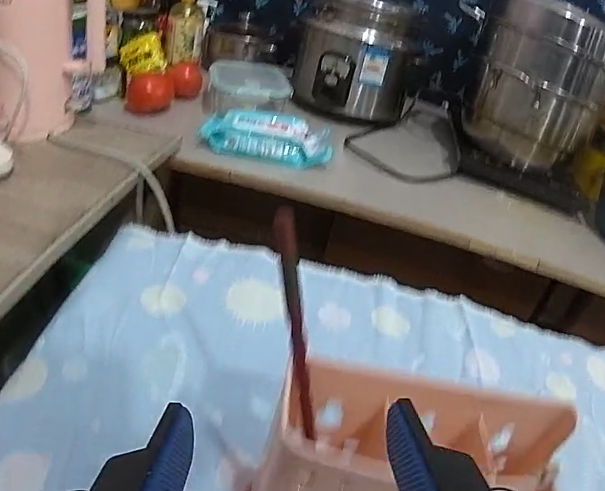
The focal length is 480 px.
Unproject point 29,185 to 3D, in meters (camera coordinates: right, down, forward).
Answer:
(-0.329, -0.078, 0.514)

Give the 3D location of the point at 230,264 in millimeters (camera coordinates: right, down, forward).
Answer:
(-80, 21, 529)

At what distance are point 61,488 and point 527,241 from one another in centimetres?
70.1

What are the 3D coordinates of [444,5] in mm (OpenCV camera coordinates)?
(340, -579, 1015)

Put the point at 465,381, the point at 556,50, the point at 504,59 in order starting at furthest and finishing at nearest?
the point at 504,59 > the point at 556,50 > the point at 465,381

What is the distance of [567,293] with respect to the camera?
825mm

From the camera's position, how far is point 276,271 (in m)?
0.537

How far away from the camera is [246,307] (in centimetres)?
47.6

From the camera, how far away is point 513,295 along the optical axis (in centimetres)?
83.0

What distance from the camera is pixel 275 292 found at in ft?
1.656

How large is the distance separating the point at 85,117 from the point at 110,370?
1.608 feet

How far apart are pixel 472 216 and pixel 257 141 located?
0.353 metres

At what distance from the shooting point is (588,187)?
3.034 feet

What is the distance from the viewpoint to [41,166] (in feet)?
1.828

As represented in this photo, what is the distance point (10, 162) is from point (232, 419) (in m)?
0.421

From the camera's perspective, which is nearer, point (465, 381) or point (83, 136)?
point (465, 381)

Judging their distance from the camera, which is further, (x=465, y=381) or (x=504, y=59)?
(x=504, y=59)

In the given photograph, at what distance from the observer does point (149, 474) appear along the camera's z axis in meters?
0.083

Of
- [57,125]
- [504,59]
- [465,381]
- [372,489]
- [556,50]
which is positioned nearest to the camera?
[372,489]

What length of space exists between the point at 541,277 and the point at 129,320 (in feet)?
2.342

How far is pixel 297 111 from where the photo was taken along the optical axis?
0.951 metres

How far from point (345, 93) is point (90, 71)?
48.1cm

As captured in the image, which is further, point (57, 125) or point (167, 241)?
point (57, 125)
